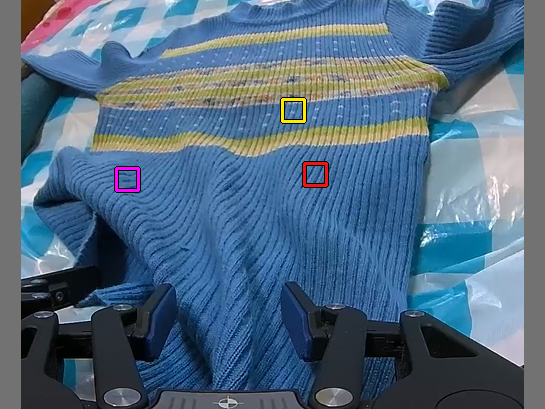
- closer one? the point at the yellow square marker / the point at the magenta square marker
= point at the magenta square marker
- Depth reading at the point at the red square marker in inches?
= 8.8
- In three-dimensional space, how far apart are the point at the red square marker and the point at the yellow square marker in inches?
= 3.8
